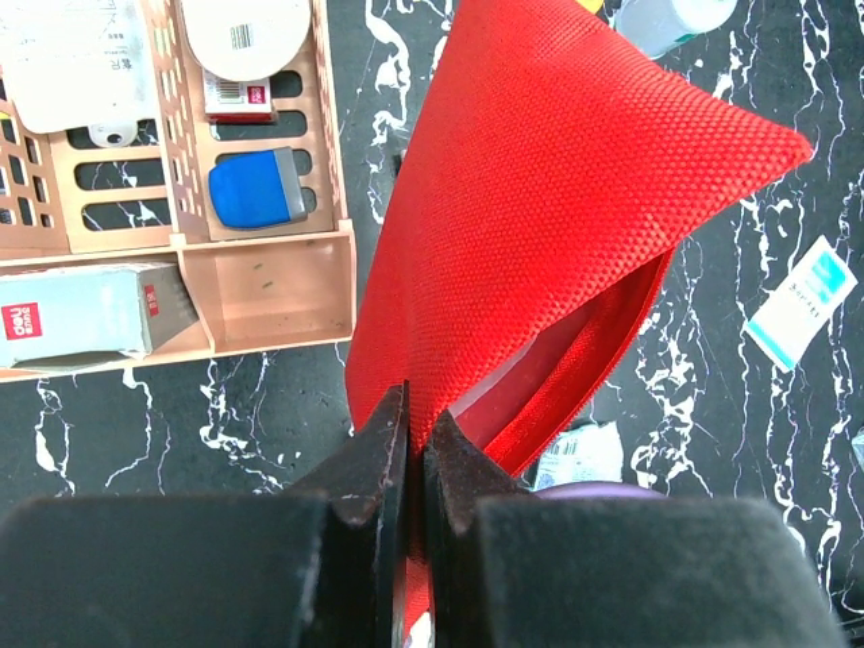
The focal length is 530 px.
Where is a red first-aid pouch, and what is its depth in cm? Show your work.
Location: (564, 161)
Edge pixels: (413, 452), (647, 60)
Size in pixels = √((647 − 413)² + (452 − 60)²) = 457 px
True size ≈ 9.4 cm
Depth = focal length × true size ÷ size in pixels = 530 × 9.4 ÷ 457 = 10.9 cm
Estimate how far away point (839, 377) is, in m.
0.456
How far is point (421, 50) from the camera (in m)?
0.345
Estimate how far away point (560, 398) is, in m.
0.159
